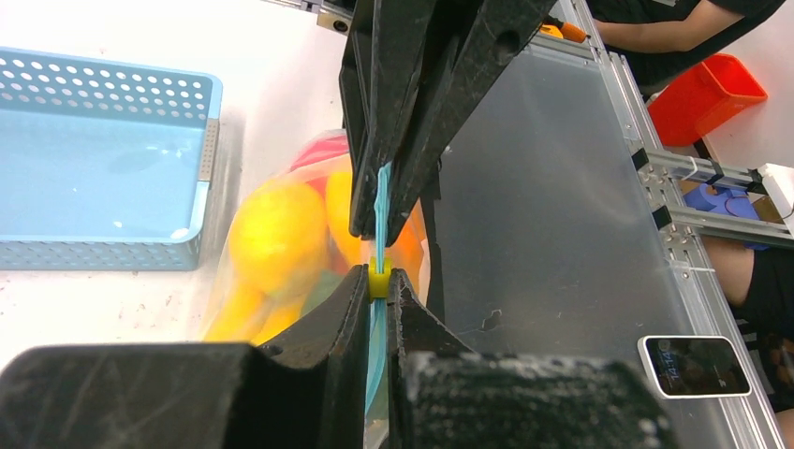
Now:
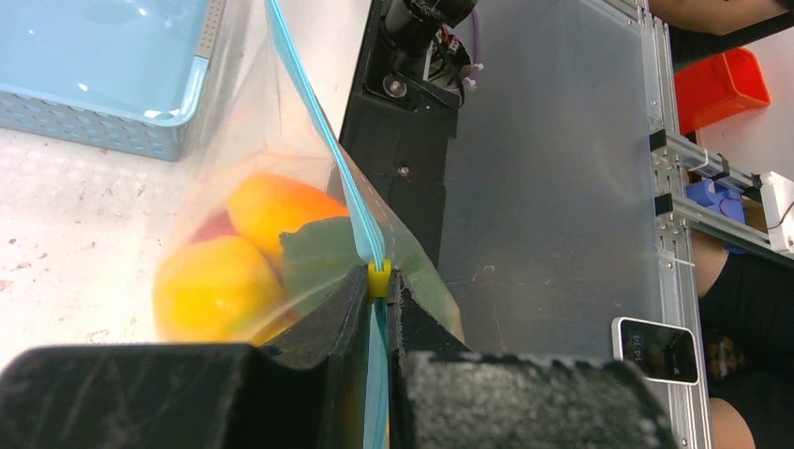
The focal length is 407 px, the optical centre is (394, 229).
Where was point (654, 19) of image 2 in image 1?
[609, 54]
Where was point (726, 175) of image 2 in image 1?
[721, 176]
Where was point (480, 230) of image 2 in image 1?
[481, 278]
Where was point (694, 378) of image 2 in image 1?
[745, 388]
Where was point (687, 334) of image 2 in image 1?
[724, 342]
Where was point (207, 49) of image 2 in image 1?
[207, 173]
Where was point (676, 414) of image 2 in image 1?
[737, 429]
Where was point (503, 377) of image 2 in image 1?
on the gripper
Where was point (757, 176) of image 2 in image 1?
[754, 171]
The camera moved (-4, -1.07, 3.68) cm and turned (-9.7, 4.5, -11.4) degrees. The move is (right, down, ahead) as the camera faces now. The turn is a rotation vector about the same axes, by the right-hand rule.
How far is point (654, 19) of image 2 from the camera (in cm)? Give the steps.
In image 1: (609, 54)
Lens distortion: small
Corrected for the turn = (609, 54) rotated by (9.7, -4.5, 11.4) degrees = (623, 22)
Disparity in x = 623 − 654 = -31 px
Pixels from centre = 623 − 394 = 229 px
Depth = (focal length × move right − pixels from centre × move ahead) / disparity = (407 × (-4) − 229 × 3.68) / (-31) = (-1628 − 842.72) / (-31) = -2470.72 / (-31) = 79.7 cm
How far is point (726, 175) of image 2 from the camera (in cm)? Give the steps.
In image 1: (721, 176)
Lens distortion: small
Corrected for the turn = (721, 176) rotated by (9.7, -4.5, 11.4) degrees = (688, 171)
Disparity in x = 688 − 726 = -38 px
Pixels from centre = 688 − 394 = 294 px
Depth = (focal length × move right − pixels from centre × move ahead) / disparity = (407 × (-4) − 294 × 3.68) / (-38) = (-1628 − 1081.92) / (-38) = -2709.92 / (-38) = 71.3 cm
